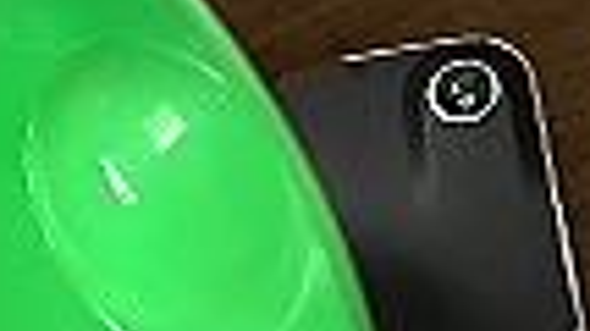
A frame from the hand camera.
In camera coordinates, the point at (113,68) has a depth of 6.6 inches.
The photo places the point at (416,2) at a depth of 28.4 inches.
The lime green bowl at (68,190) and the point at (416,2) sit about 25.2 inches from each other.
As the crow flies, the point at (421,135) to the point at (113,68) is 13.7 inches.
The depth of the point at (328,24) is 30.0 inches.
